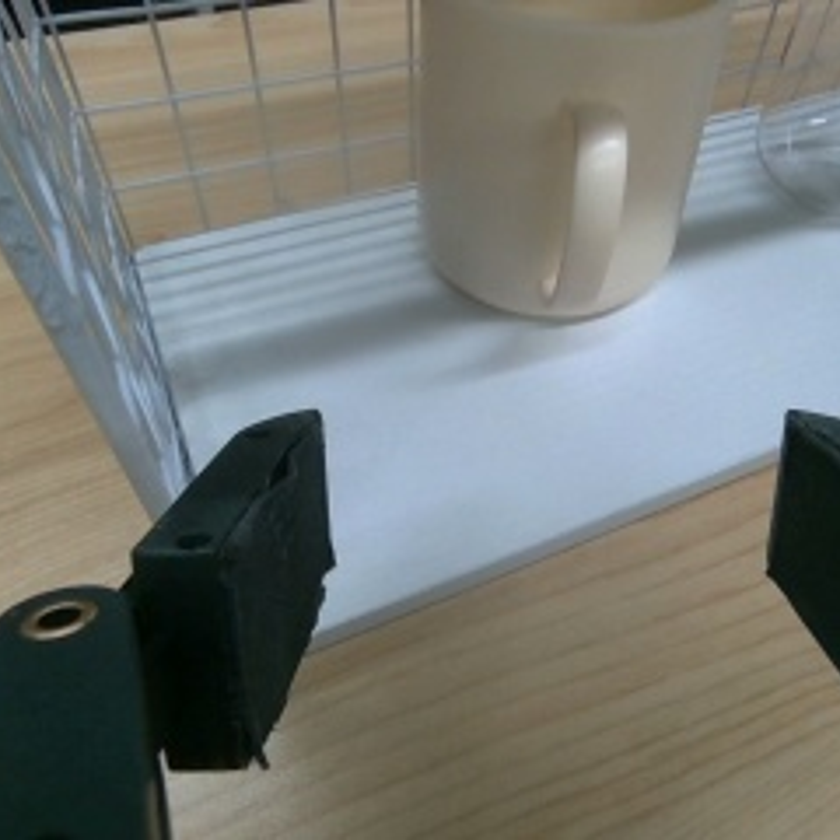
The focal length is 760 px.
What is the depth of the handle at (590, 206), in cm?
18.0
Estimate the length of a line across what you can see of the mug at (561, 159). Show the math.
Real size ≈ 7.7 cm
Endpoints: (418, 159), (694, 159)
Apparent size = 694 - 418 = 276 px
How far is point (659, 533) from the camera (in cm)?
21.1
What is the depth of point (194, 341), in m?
0.23
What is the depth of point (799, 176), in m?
0.28
